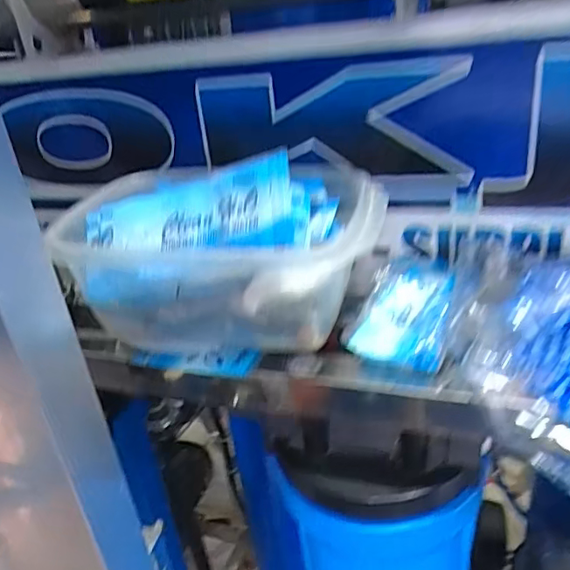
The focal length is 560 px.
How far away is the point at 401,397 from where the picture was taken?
274 millimetres

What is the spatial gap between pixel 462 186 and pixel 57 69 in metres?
0.279

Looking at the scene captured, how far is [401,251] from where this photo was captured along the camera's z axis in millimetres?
367

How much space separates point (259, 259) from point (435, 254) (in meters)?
0.151

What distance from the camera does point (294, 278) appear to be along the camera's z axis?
0.260m

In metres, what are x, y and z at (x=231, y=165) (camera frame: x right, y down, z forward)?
(-0.027, -0.059, 0.276)

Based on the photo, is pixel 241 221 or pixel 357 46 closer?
pixel 241 221

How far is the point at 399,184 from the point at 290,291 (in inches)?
4.74

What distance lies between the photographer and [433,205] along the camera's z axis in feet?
1.138

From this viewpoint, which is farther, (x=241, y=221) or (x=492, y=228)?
(x=492, y=228)

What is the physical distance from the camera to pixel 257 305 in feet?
0.920

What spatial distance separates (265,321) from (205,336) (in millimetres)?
36

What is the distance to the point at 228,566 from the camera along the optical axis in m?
1.303

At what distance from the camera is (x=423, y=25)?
0.293 metres

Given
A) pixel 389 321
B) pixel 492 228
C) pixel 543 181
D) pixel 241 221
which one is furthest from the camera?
pixel 543 181

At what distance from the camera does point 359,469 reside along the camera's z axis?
0.310 m

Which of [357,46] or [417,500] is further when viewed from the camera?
[357,46]

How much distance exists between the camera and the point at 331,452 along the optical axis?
0.325 m

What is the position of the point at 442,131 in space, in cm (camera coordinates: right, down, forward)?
(9.4, -9.1, 33.3)

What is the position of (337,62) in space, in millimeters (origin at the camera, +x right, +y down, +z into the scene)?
(30, -128, 323)

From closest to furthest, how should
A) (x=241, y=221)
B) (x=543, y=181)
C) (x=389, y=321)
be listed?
(x=241, y=221), (x=389, y=321), (x=543, y=181)

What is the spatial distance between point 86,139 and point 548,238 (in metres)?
0.319

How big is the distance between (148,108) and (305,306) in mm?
193
